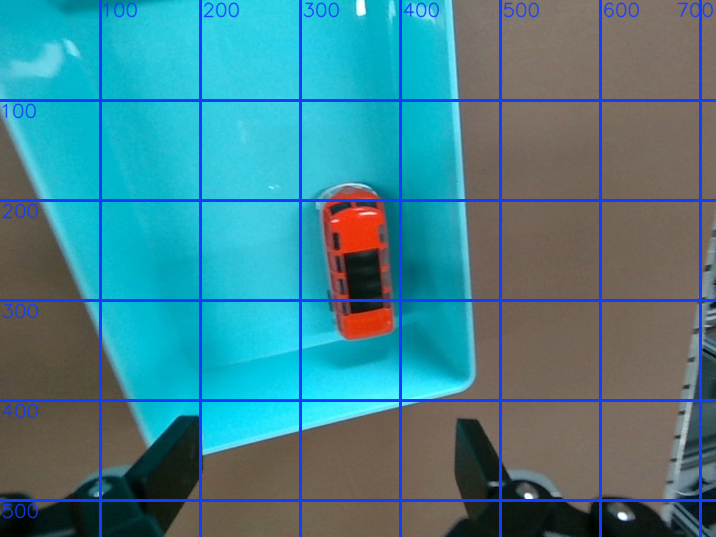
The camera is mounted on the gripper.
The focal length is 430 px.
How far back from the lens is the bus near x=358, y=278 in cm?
33.5 centimeters
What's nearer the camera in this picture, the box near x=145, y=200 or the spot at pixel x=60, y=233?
the spot at pixel x=60, y=233
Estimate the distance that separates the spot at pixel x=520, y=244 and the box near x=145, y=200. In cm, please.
32.9 centimeters
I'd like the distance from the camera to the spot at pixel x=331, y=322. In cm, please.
40.4 centimeters
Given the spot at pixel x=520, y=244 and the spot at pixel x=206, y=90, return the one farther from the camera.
the spot at pixel x=520, y=244
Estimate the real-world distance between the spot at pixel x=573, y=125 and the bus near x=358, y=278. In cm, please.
23.5 centimeters
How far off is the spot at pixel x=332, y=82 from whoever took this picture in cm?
33.3 centimeters
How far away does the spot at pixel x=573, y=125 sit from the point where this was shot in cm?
37.9 centimeters
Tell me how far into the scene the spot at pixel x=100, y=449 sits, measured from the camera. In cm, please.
40.6 centimeters
